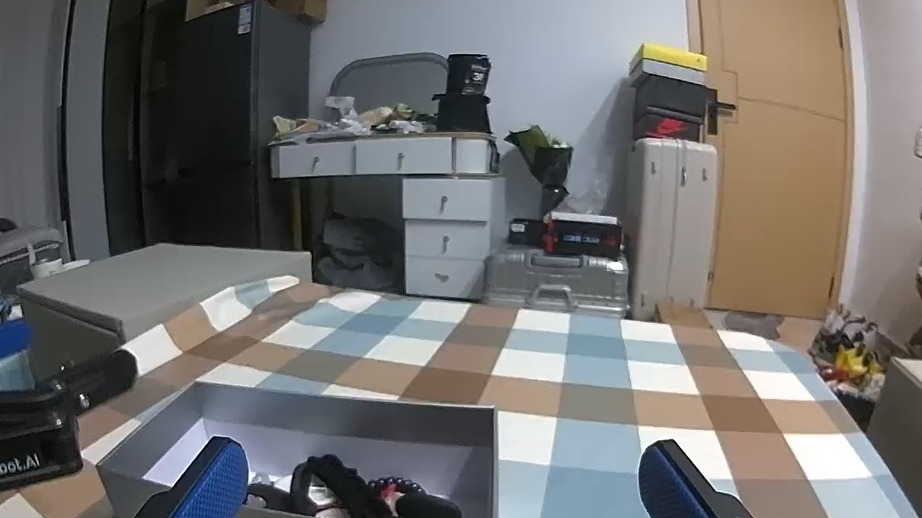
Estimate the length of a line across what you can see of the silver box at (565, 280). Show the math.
Physical span ≈ 46.2 cm
Endpoints: (484, 273), (627, 287)
Span in pixels = sqrt((627 - 484)^2 + (287 - 273)^2) = 144 px
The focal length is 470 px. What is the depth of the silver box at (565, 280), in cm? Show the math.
Distance from the camera = focal length * physical span / span in pixels = 470 * 46.2 / 144 = 150.8 cm
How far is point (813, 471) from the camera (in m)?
0.24
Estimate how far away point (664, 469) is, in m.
0.09
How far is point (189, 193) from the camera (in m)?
2.04
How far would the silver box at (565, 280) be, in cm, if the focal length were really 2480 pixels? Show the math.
Distance from the camera = focal length * physical span / span in pixels = 2480 * 46.2 / 144 = 795.7 cm
